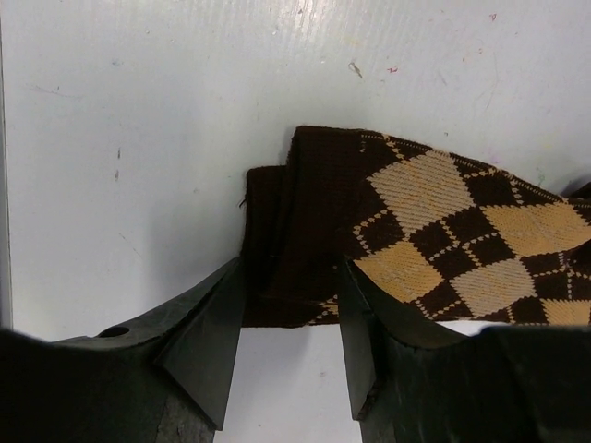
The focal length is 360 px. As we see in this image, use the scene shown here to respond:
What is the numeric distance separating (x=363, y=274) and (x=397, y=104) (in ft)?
0.222

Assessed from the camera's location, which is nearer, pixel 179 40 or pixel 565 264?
pixel 179 40

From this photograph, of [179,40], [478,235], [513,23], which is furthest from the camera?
[478,235]

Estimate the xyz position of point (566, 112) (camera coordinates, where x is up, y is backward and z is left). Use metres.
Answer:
(0.048, -0.159, -0.116)

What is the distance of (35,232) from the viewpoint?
12.8 centimetres

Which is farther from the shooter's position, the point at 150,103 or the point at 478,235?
the point at 478,235

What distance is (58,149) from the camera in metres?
0.119

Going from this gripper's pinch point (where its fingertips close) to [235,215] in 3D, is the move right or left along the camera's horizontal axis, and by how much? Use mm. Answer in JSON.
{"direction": "left", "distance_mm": 21}

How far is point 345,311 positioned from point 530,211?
0.096 metres

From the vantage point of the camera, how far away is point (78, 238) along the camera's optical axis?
5.22 inches

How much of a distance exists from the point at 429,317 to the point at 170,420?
0.135 m

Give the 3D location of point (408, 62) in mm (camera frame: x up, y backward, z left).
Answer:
(59, -134, -39)

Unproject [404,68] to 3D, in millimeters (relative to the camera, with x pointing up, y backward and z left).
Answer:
(56, -135, -38)

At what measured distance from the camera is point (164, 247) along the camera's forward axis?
0.142 meters

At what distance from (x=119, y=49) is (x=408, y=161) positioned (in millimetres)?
106

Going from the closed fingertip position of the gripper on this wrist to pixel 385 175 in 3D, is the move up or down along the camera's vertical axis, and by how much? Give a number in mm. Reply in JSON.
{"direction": "up", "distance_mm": 35}

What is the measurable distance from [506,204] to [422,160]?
4.5cm

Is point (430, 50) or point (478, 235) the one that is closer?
point (430, 50)

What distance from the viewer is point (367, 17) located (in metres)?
0.125

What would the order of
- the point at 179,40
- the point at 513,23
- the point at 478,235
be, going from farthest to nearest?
the point at 478,235 → the point at 513,23 → the point at 179,40

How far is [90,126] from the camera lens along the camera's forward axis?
11.9cm

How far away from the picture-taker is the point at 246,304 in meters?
0.155

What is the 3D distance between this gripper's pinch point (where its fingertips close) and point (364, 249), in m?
0.031

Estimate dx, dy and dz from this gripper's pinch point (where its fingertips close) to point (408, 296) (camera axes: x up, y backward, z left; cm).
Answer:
(-1.7, -1.5, -5.3)

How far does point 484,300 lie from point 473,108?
9.3cm

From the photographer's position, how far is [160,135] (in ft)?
0.410

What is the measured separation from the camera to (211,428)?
3.88 inches
